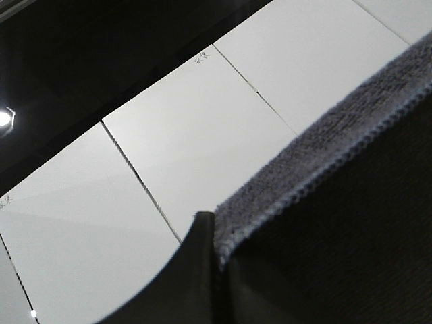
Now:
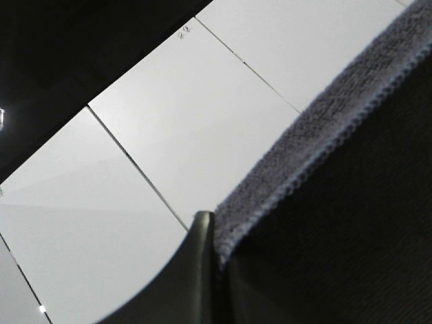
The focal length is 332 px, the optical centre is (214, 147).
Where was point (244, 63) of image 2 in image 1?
[257, 92]
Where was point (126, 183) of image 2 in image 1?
[132, 201]
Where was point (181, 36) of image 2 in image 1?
[198, 62]
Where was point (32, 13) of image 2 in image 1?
[53, 21]
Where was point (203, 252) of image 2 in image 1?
on the gripper
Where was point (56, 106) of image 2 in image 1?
[66, 112]
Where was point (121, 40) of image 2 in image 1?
[137, 55]
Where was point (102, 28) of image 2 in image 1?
[119, 41]
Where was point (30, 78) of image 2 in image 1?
[43, 83]
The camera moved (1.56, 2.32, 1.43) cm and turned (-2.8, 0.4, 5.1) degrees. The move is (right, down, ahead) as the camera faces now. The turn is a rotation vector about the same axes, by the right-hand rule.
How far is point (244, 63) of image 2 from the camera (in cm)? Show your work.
Match in image 1: (257, 92)
Lens distortion: small
Without the rotation = (257, 92) rotated by (2.8, -0.4, -5.1) degrees = (249, 72)
Parallax in y = 72 - 63 = 9 px, too small to triangulate
Depth by eye ≈ 88.6 cm
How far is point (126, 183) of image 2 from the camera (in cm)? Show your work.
Match in image 1: (132, 201)
Lens distortion: small
Without the rotation = (132, 201) rotated by (2.8, -0.4, -5.1) degrees = (135, 192)
Parallax in x = 135 - 126 = 9 px, too small to triangulate
Depth by eye ≈ 81.7 cm
